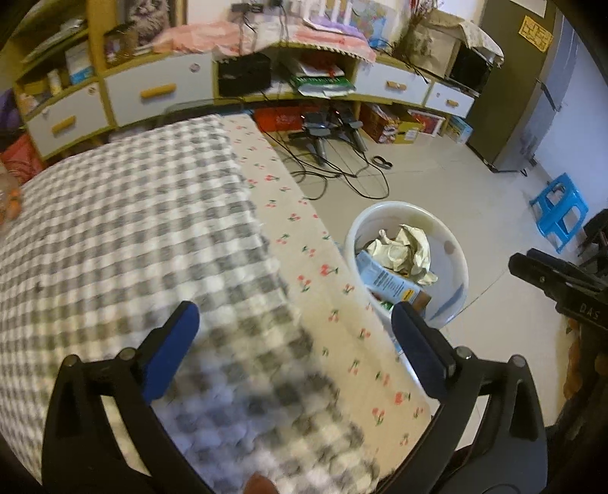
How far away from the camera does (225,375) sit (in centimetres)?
16.2

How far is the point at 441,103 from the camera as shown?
37.54 inches

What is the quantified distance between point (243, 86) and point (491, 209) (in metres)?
1.266

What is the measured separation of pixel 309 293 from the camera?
22.2 cm

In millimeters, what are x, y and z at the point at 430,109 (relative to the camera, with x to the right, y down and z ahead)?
(798, -758, 1048)

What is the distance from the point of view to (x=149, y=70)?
1.548ft

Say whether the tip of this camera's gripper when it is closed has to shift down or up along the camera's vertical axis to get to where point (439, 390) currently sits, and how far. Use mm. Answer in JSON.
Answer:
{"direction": "down", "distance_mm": 18}

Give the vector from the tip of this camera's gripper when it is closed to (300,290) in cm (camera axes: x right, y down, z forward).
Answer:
(0.6, 1.5, 9.2)

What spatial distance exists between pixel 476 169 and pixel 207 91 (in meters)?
1.508

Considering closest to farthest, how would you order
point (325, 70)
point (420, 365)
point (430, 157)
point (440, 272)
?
1. point (420, 365)
2. point (440, 272)
3. point (325, 70)
4. point (430, 157)

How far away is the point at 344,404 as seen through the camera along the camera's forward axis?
0.518ft

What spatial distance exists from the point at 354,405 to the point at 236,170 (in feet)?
1.005

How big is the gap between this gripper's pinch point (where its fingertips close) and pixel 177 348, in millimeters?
70

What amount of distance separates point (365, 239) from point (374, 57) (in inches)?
32.40

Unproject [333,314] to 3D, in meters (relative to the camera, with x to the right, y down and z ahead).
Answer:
(0.037, 0.071, 0.212)

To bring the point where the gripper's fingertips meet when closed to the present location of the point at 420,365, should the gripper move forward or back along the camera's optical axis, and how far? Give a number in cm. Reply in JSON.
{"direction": "back", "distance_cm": 5.8}

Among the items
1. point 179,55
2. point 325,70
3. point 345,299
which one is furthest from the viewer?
point 325,70

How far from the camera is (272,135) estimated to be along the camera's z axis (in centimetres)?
90.4

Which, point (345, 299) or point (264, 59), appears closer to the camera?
point (345, 299)

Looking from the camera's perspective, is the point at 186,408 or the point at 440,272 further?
the point at 440,272

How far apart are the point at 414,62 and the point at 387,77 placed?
1.278ft

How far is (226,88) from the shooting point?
2.145 feet

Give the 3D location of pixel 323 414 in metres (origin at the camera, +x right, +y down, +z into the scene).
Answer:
(0.024, 0.143, 0.151)

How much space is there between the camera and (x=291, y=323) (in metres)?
0.197

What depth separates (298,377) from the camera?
0.169 metres

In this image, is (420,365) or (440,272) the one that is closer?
(420,365)

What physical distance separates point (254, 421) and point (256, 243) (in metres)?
0.172
